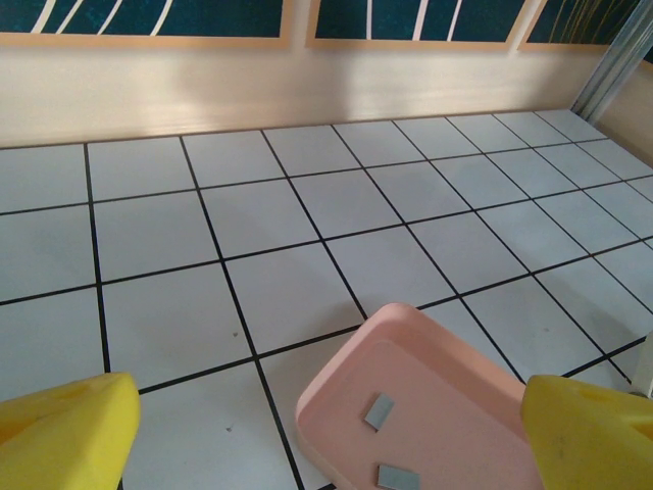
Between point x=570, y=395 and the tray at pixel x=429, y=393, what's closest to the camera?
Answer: Closer: point x=570, y=395
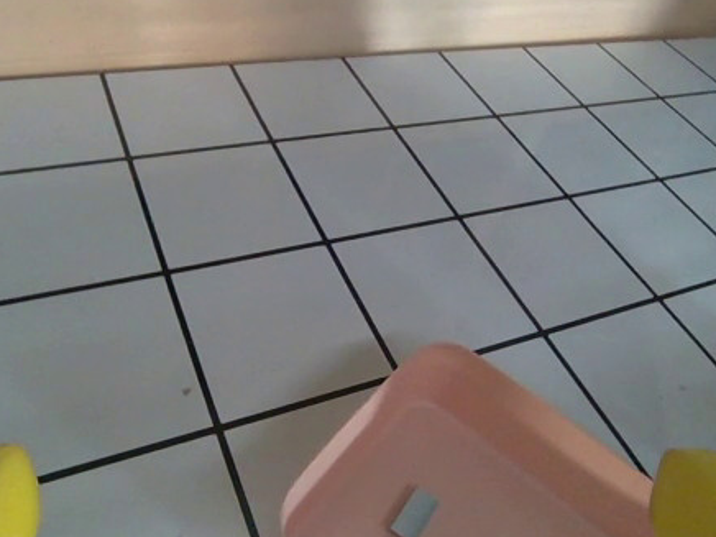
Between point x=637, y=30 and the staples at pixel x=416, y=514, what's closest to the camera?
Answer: Closer: the staples at pixel x=416, y=514
